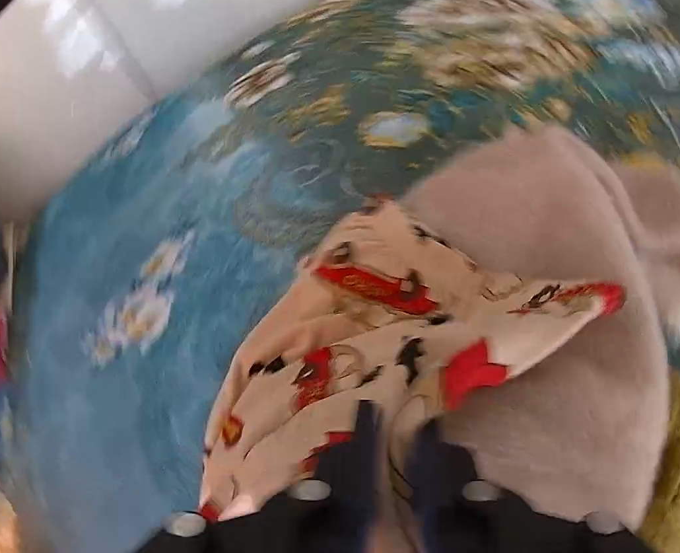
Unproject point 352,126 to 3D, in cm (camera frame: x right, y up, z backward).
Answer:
(1.0, 15.6, -40.3)

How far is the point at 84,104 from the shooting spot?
765mm

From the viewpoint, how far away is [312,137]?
0.418 metres

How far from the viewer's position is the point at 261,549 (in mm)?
61

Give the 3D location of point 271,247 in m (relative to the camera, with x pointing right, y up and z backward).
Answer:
(-0.061, 0.026, -0.355)

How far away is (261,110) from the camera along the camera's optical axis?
19.43 inches

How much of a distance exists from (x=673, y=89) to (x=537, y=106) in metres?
0.168

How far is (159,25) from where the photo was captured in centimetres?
74.7

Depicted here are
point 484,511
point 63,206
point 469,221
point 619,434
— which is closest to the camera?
point 484,511

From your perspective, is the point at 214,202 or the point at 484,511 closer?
the point at 484,511

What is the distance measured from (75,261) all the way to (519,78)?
620 millimetres

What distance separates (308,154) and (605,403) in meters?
0.353

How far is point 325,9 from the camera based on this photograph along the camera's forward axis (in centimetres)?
65.2

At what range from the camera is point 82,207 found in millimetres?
587

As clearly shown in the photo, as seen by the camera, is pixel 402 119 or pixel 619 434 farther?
pixel 402 119

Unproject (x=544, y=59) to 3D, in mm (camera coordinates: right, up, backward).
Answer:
(221, 247, -363)

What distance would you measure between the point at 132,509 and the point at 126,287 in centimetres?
23.9

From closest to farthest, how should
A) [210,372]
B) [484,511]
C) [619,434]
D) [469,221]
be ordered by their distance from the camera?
[484,511], [619,434], [469,221], [210,372]

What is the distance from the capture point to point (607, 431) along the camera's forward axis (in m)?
0.127

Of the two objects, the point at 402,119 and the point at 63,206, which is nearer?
the point at 402,119

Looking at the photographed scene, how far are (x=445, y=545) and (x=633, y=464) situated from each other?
0.112 meters

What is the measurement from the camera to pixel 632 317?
147mm
